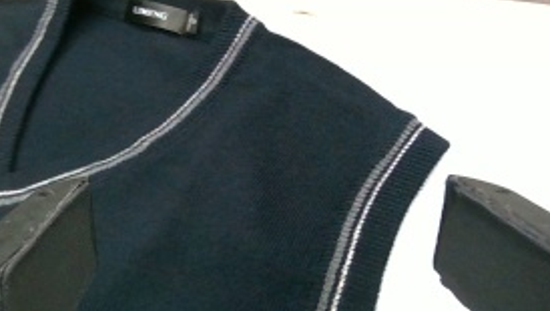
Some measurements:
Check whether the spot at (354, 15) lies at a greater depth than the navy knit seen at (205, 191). Yes
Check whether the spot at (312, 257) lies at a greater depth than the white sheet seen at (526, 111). No
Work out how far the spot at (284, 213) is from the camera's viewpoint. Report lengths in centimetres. 20.1 cm
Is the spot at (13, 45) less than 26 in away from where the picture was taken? Yes
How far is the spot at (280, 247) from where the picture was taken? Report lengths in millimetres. 188 mm
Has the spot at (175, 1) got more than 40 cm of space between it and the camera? No
